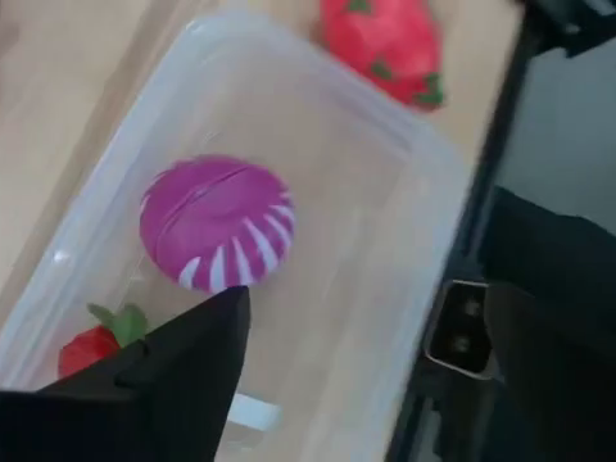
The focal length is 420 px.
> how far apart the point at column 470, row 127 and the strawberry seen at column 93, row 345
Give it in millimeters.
It's about 217 millimeters.
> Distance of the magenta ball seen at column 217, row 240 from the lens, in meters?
About 0.138 meters from the camera.
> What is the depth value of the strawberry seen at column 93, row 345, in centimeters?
About 15.3 centimeters.
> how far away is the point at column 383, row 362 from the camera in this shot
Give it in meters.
The depth is 0.209 meters.
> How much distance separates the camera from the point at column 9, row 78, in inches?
6.5 inches from the camera.
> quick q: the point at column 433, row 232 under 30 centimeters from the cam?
Yes.
